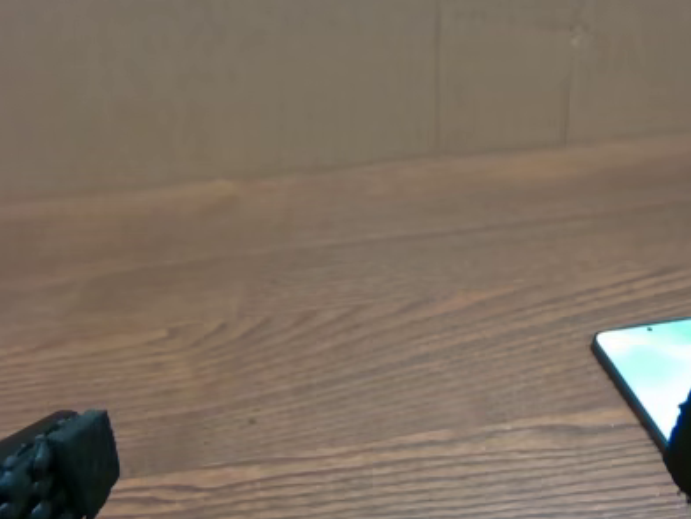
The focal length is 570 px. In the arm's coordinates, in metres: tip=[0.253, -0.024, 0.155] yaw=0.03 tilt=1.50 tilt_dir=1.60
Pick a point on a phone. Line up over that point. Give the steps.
Phone: at (656, 356)
Going straight down, the gripper lands: below the picture
Error right in the picture ≈ 0.162 m
Error up in the picture ≈ 0.191 m
Picture right, in the arm's axes = (cos(yaw), sin(yaw)) = (cos(0.03), sin(0.03)) = (1.000, 0.030)
Picture up, in the arm's axes = (-sin(yaw), cos(yaw)) = (-0.030, 1.000)
Move = error right × picture right + error up × picture up = 0.162 × (1.000, 0.030) + 0.191 × (-0.030, 1.000) = (0.156, 0.196) m
New position = tip + move = (0.253, -0.024) + (0.156, 0.196) = (0.409, 0.172) m
Distance to move = √(0.156² + 0.196²) = 0.251 m
Lined up before the move (within 0.02 m)? 0.251 ≥ 0.02, so no
